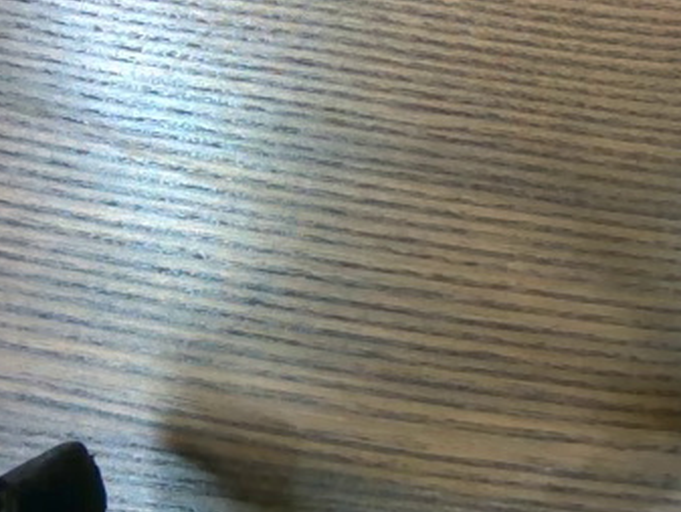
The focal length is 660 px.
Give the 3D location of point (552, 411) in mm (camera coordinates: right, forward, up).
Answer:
(36, 107, -26)

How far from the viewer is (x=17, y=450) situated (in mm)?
125

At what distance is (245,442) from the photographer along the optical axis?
117mm

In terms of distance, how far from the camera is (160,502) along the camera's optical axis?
0.397 feet

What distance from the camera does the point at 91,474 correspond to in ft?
0.328

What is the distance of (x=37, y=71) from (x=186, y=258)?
41mm

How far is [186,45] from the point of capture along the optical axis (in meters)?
0.115

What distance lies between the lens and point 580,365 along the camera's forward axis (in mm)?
106

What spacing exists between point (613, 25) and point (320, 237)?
0.197 ft

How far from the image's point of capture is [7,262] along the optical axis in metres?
0.124

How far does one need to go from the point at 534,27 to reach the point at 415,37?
0.020 m

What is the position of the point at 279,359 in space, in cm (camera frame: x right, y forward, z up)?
(-1.0, 11.5, -1.8)

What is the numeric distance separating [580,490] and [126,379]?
0.264 feet

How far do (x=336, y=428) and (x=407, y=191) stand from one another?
4.2 cm

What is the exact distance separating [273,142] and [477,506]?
7.1 cm

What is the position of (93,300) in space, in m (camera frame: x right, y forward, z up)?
(-0.042, 0.121, -0.008)

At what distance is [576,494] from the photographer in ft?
0.352

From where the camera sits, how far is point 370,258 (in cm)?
11.1
